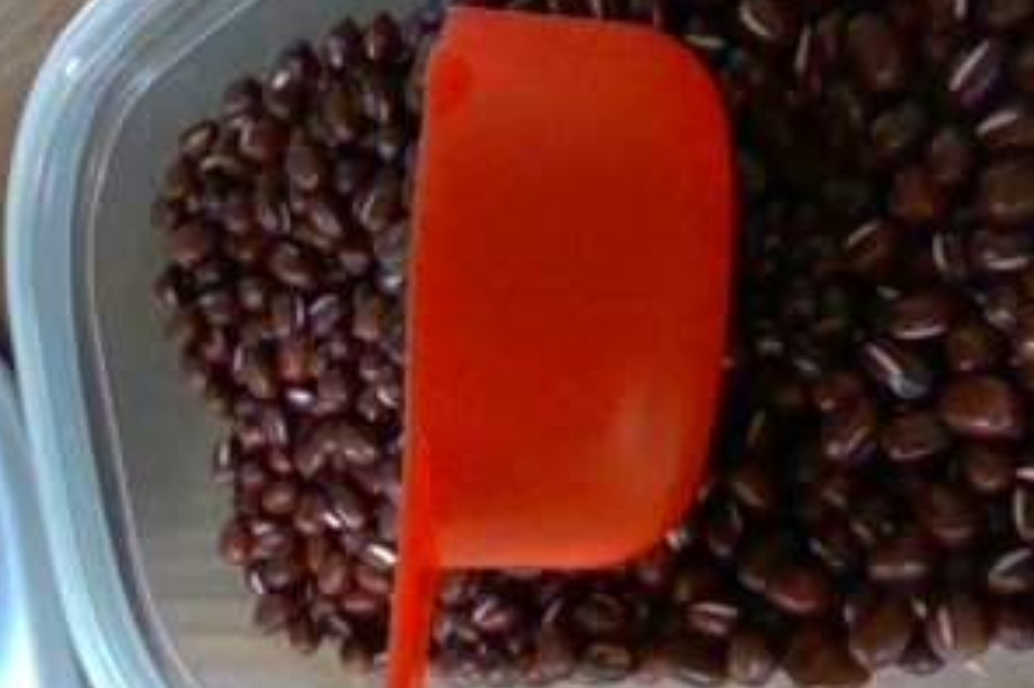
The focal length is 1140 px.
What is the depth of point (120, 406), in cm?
18.2
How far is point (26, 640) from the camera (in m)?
0.31
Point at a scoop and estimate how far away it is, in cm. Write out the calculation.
Position in the image: (574, 172)
Edge pixels: (405, 402), (711, 426)
Apparent size = √((711 − 405)² + (426 − 402)²) = 307 px
True size ≈ 3.0 cm
Distance from the camera = focal length × true size / apparent size = 1140 × 3.0 / 307 = 11.1 cm
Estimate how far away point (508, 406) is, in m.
0.10
